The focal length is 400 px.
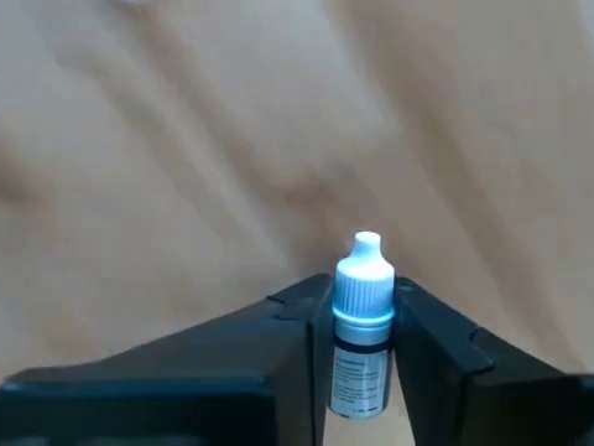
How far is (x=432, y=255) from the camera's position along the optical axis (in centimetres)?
10.6

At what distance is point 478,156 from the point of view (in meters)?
0.10

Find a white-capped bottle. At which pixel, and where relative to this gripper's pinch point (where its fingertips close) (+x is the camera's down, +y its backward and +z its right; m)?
(364, 341), offset (0.008, 0.017, -0.003)

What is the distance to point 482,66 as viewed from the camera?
0.09 meters

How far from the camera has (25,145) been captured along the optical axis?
0.13m

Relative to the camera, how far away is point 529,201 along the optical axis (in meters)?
0.10

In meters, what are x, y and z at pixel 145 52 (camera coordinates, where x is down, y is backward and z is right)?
(-0.044, -0.107, -0.039)

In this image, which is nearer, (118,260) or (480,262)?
(480,262)

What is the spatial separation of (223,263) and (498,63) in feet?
0.30

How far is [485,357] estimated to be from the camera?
0.06 m

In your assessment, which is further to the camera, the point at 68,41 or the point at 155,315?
the point at 155,315

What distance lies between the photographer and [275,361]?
0.06m

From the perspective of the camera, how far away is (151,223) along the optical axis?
0.12 metres

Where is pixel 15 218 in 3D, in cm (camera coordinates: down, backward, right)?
(-0.1, -13.7, -9.1)

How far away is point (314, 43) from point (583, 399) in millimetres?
88

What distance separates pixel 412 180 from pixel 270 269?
4.9 cm

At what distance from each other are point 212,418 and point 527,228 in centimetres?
9.1

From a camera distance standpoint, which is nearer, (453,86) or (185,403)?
(185,403)
